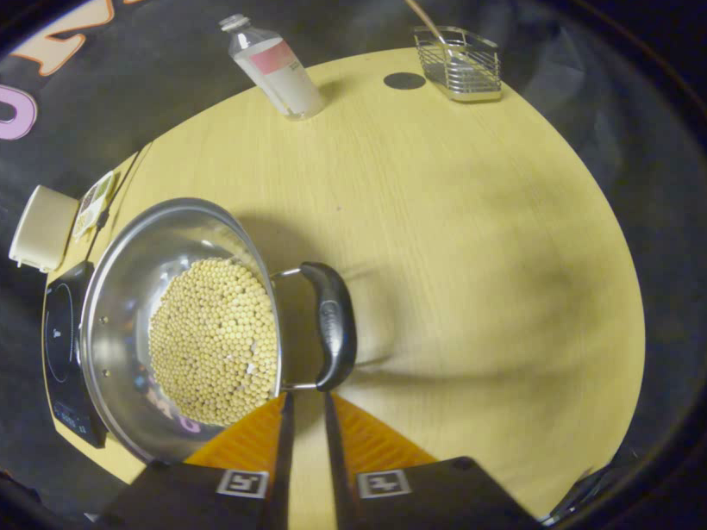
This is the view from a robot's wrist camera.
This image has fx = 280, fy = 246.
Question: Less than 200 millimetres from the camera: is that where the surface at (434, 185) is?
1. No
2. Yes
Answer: 1

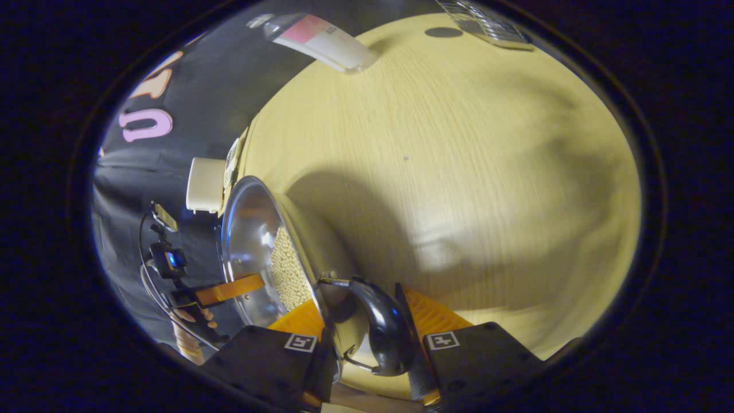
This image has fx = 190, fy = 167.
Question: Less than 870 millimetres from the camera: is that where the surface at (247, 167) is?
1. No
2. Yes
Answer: 2

